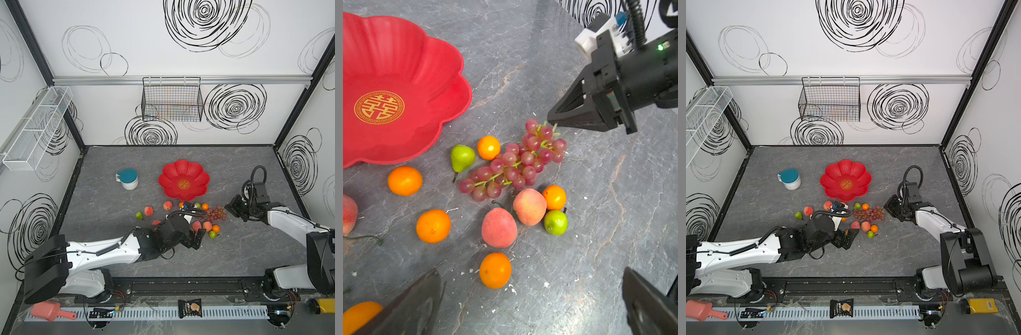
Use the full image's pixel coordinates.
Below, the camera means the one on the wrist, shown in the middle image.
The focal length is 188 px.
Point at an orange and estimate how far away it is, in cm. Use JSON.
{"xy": [495, 270], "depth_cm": 18.8}
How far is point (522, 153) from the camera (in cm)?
25.3
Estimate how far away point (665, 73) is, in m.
0.174
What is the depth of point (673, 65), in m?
0.170
